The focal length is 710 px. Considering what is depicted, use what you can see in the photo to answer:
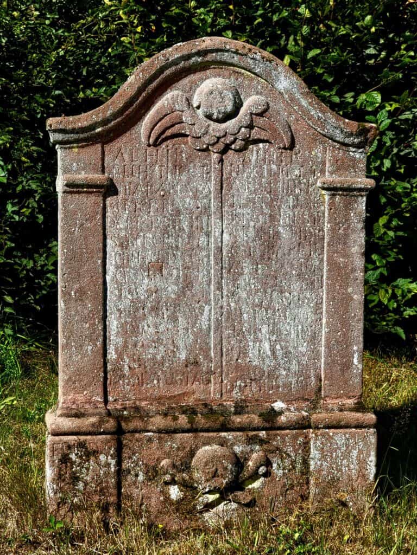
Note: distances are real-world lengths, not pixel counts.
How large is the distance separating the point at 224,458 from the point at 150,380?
1.58 feet

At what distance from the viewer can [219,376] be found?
10.8ft

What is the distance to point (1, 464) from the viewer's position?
3.80 m

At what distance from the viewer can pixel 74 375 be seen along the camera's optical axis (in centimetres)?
318

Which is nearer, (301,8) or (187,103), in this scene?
(187,103)

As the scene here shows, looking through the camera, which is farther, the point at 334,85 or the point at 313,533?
the point at 334,85

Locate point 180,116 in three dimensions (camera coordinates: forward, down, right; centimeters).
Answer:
(315, -71, -12)

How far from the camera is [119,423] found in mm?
3178

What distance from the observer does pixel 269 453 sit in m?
3.26

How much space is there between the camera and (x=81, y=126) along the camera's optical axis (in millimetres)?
3086

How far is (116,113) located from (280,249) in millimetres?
947

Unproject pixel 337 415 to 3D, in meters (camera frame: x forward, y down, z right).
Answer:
(3.29, 0.64, 0.60)

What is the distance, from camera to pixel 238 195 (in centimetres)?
322

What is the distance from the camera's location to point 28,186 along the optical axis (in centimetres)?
492

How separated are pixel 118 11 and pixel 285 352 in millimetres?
2941

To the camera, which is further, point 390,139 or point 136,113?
point 390,139

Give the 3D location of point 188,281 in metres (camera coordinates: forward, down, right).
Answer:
(3.23, 0.02, -0.09)

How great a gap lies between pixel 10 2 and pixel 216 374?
359cm

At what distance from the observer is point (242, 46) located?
124 inches

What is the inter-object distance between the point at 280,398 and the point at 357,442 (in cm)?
40

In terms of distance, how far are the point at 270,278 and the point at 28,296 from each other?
8.11ft
